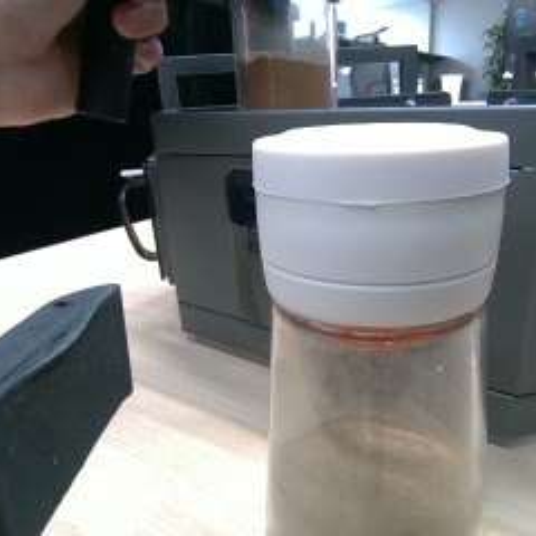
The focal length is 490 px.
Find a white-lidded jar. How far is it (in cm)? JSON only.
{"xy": [380, 193], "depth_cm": 8.8}
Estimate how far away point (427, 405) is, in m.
0.105
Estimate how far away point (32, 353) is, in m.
0.069
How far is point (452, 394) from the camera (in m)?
0.107
